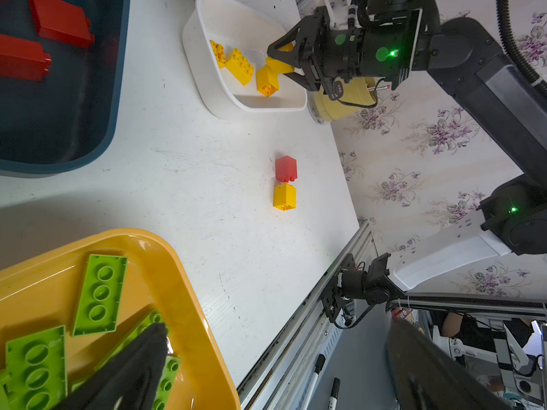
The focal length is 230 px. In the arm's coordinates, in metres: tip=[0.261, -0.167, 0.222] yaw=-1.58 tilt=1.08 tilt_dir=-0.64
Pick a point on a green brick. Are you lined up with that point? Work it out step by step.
Green brick: pixel (96, 316)
Spot straight below the gripper: (122, 308)
Gap right in the picture ≈ -0.018 m
Gap up in the picture ≈ -0.005 m
Picture right, in the arm's axes = (cos(yaw), sin(yaw)) = (cos(-1.58), sin(-1.58)) = (-0.009, -1.000)
Picture up, in the arm's axes = (-sin(yaw), cos(yaw)) = (1.000, -0.009)
Move = gap right · picture right + gap up · picture up = -0.018 · (-0.009, -1.000) + (-0.005) · (1.000, -0.009) = (-0.005, 0.018) m
Goal = tip + move = (0.261, -0.167) + (-0.005, 0.018) = (0.256, -0.149) m
Length of the move = √((-0.005)² + 0.018²) = 0.019 m
Lined up (within 0.02 m)? 0.019 < 0.02, so yes
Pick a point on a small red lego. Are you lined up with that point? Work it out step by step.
Small red lego: pixel (285, 163)
Spot straight below the gripper: (122, 308)
Gap right in the picture ≈ 0.235 m
Gap up in the picture ≈ 0.234 m
Picture right, in the arm's axes = (cos(yaw), sin(yaw)) = (cos(-1.58), sin(-1.58)) = (-0.009, -1.000)
Picture up, in the arm's axes = (-sin(yaw), cos(yaw)) = (1.000, -0.009)
Move = gap right · picture right + gap up · picture up = 0.235 · (-0.009, -1.000) + 0.234 · (1.000, -0.009) = (0.232, -0.237) m
Goal = tip + move = (0.261, -0.167) + (0.232, -0.237) = (0.493, -0.404) m
Length of the move = √(0.232² + (-0.237)²) = 0.332 m
Lined up (within 0.02 m)? 0.332 ≥ 0.02, so no
